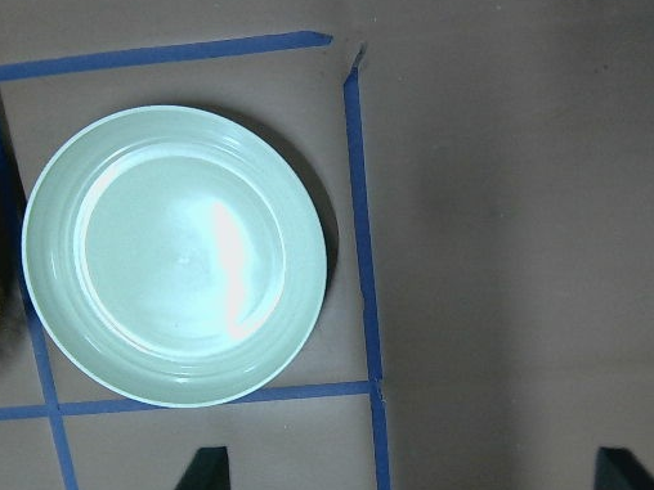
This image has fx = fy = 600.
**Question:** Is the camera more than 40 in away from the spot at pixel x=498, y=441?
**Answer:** No

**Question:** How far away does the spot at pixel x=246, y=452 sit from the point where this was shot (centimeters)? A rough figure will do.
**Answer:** Roughly 45 cm from the viewpoint.

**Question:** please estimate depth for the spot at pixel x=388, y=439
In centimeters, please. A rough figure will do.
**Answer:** It's 44 cm away.

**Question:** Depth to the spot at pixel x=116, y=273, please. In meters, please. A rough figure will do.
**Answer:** Around 0.42 m.

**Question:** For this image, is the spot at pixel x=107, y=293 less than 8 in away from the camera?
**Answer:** No

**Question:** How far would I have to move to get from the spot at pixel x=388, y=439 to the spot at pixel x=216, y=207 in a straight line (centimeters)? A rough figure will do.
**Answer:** They're about 21 cm apart.

